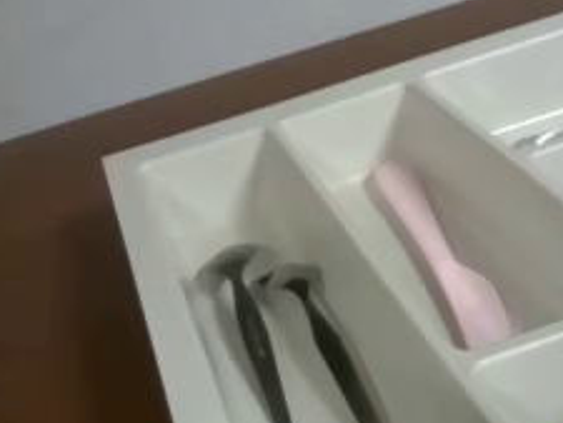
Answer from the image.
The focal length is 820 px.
### What depth does the camera see pixel x=371, y=186 at? In cm, please. A rough figure will do. Reply in plain English.
The camera is separated from pixel x=371, y=186 by 45 cm.

### Is pixel x=6, y=26 out past 33 cm from the camera? True or false?
true

### What's the range from the camera to pixel x=296, y=364? In cm, please. A rough figure will do. Reply in plain English.
In this image, the depth of pixel x=296, y=364 is roughly 35 cm.

### Of the two, pixel x=143, y=241 and pixel x=21, y=106, which one is farther back? Reply in plain English.
Between pixel x=21, y=106 and pixel x=143, y=241, the one that lies farther from the camera is pixel x=21, y=106.

### how about pixel x=126, y=211, is it farther than 85 cm from the camera
True or false?
false

